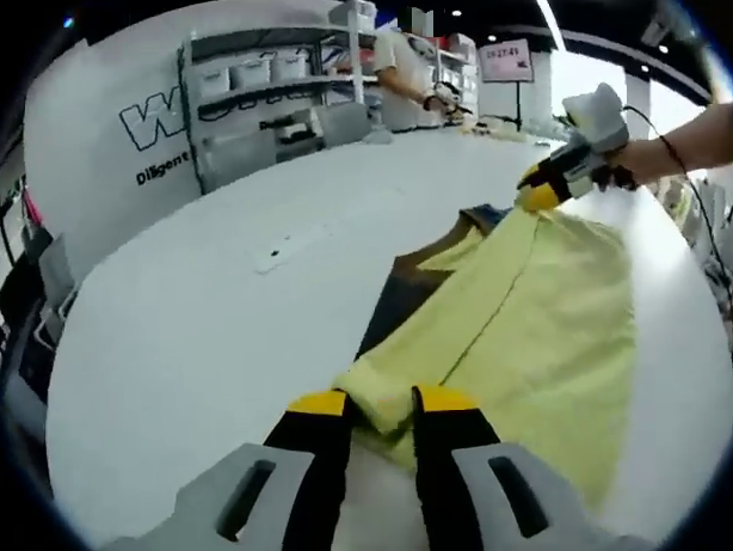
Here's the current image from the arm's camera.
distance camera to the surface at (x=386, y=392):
0.12m.
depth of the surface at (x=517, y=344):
0.14m.
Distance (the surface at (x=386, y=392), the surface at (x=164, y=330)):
0.23m.
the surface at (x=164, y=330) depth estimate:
0.20m.
